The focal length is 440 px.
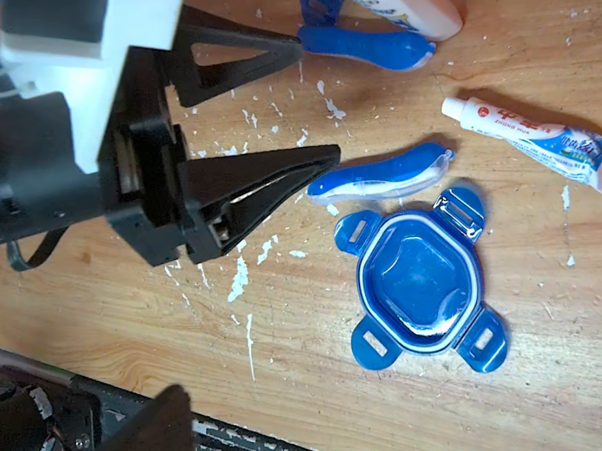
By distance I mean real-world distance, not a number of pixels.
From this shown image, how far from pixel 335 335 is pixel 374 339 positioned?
37 mm

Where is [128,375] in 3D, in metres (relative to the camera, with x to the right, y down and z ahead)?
(-0.155, 0.129, 0.498)

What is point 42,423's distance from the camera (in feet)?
1.861

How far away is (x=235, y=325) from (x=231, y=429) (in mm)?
87

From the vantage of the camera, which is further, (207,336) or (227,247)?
(207,336)

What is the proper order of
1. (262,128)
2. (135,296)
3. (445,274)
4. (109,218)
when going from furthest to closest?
(135,296) → (262,128) → (445,274) → (109,218)

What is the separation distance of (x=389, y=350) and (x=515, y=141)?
154mm

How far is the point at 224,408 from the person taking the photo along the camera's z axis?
1.368 ft

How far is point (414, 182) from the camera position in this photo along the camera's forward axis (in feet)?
0.855

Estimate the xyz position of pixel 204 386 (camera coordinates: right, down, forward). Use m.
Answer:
(-0.075, 0.125, 0.430)

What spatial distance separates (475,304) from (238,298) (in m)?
0.204

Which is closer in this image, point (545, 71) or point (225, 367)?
point (545, 71)

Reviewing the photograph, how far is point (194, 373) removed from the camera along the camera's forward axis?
17.23 inches

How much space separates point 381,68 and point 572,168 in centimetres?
13.7

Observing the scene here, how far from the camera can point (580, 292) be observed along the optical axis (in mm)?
222

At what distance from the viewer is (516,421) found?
25.7 centimetres

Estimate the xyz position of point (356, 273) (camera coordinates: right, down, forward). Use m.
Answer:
(0.041, 0.030, 0.316)

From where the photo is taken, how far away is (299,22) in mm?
316

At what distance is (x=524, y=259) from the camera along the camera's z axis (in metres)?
0.239

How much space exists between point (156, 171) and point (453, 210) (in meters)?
0.162

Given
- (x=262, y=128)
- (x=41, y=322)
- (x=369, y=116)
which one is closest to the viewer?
(x=369, y=116)

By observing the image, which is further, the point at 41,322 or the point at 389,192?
the point at 41,322

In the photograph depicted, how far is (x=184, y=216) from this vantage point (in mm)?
219
